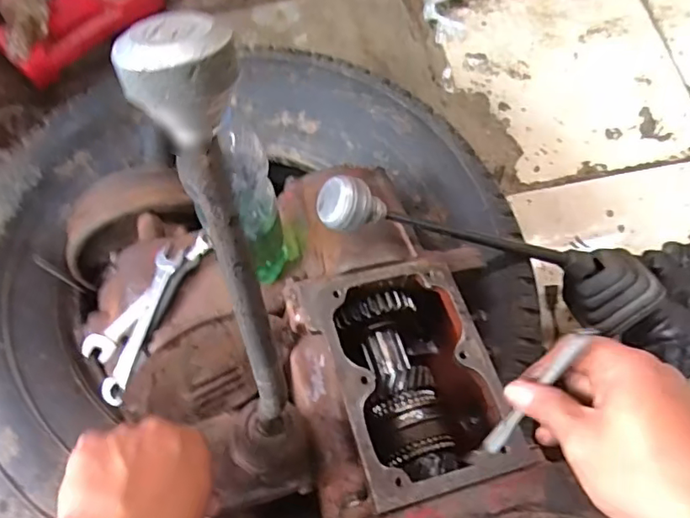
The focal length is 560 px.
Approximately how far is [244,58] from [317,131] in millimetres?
139

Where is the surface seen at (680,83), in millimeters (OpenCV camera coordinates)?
(565, -296, 943)

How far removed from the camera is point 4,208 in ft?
2.223

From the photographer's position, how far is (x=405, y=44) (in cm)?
94.5

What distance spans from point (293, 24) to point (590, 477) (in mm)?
861

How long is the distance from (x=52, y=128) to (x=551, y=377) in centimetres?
67.7

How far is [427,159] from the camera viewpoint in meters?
0.682

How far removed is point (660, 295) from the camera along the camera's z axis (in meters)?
0.683

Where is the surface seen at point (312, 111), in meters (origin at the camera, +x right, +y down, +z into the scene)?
(-0.042, -0.189, 0.717)

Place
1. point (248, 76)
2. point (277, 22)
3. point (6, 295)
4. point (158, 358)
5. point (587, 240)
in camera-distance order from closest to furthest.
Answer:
point (158, 358) < point (6, 295) < point (248, 76) < point (587, 240) < point (277, 22)

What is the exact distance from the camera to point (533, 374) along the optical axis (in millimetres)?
356

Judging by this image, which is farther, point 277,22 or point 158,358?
point 277,22

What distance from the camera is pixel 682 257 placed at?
748mm

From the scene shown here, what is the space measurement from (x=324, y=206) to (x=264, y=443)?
202 millimetres

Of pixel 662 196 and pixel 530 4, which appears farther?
pixel 530 4

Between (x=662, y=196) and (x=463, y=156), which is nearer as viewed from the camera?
(x=463, y=156)

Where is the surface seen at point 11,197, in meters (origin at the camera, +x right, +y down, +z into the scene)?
(-0.407, -0.075, 0.682)

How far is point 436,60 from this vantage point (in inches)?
37.61

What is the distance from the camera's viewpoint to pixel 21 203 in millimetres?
684

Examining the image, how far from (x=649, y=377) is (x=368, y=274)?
28.0 cm

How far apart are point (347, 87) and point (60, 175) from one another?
38.0 cm

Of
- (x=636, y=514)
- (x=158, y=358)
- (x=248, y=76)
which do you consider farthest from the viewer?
(x=248, y=76)

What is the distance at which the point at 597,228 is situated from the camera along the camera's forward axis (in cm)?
87.0
